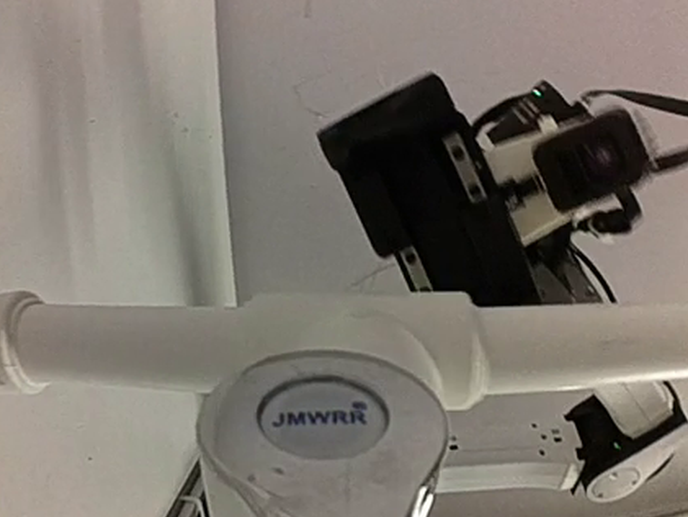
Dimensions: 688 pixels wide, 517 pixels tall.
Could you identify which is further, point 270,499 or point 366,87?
point 366,87

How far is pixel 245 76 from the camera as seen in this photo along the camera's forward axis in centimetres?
62.7

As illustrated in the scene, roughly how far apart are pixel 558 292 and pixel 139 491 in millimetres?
296

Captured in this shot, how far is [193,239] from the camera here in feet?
1.609

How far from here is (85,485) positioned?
0.263 metres

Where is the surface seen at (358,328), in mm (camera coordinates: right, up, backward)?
(4, -17, -135)

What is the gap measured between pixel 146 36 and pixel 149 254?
16.8 cm

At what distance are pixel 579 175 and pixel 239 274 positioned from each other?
0.498 metres

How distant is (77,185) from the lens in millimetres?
283

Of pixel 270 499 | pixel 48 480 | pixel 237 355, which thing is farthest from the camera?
pixel 48 480

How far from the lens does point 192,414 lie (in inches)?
17.78

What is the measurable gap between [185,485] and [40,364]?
0.312 meters

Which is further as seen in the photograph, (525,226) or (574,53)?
(574,53)

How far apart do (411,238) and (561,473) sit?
1.046ft

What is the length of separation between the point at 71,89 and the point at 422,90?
0.623 ft

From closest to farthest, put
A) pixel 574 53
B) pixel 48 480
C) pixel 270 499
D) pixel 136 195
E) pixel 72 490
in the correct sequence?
pixel 270 499
pixel 48 480
pixel 72 490
pixel 136 195
pixel 574 53

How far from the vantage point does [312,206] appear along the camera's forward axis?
0.650 metres

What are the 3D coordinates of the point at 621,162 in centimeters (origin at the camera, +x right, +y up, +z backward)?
(11.5, 4.0, -21.0)

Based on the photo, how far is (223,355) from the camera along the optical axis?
0.466 feet

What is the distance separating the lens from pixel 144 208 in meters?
0.378

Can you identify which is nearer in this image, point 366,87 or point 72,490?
point 72,490

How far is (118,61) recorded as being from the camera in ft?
1.106

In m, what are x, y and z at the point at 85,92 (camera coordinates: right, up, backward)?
(-0.150, 0.098, -0.291)
